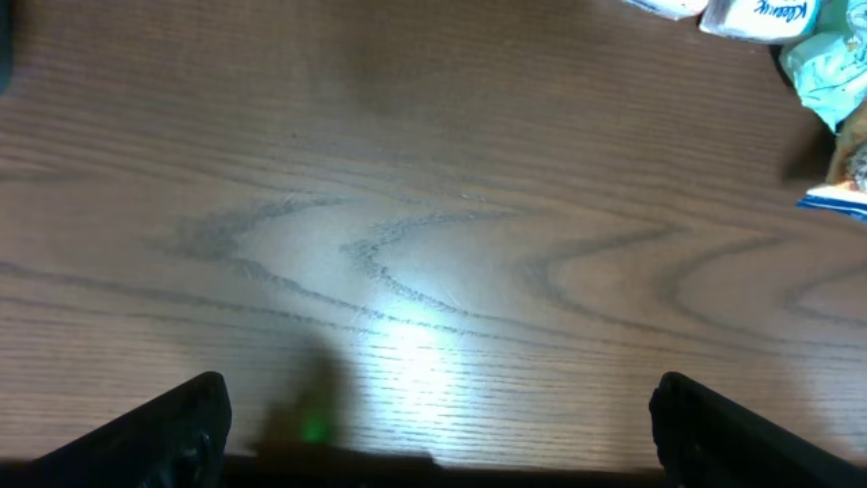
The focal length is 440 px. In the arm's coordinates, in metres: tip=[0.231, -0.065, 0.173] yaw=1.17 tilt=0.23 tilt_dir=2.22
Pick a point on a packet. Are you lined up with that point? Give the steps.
Packet: at (760, 21)
Spot straight below the gripper: (400, 222)
Gap right in the picture ≈ 0.189 m
Gap up in the picture ≈ 0.114 m
Picture right, in the arm's axes = (cos(yaw), sin(yaw)) = (cos(1.17), sin(1.17)) = (0.390, 0.921)
Picture up, in the arm's axes = (-sin(yaw), cos(yaw)) = (-0.921, 0.390)
Move = gap right * picture right + gap up * picture up = 0.189 * (0.390, 0.921) + 0.114 * (-0.921, 0.390) = (-0.031, 0.219) m
New position = tip + move = (0.231, -0.065) + (-0.031, 0.219) = (0.200, 0.154) m
Distance to move = sqrt((-0.031)^2 + 0.219^2) = 0.221 m
Lined up (within 0.02 m)? 0.221 >= 0.02, so no
